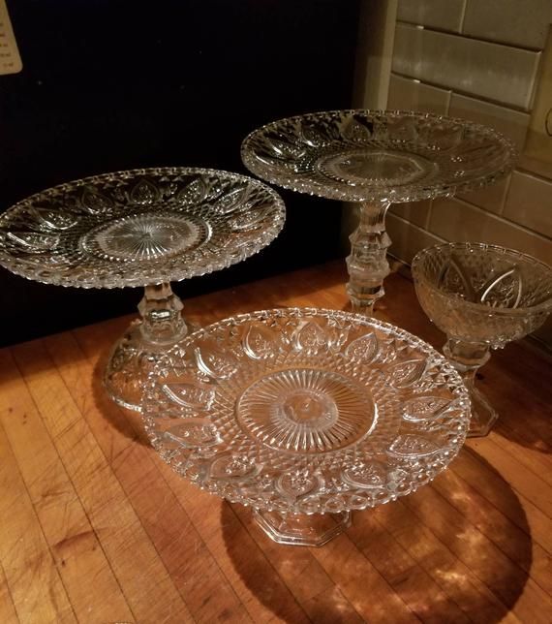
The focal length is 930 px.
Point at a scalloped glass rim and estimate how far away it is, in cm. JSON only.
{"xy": [310, 459], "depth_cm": 81.7}
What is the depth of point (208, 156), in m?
1.17
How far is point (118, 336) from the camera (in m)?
1.19
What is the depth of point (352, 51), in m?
1.20
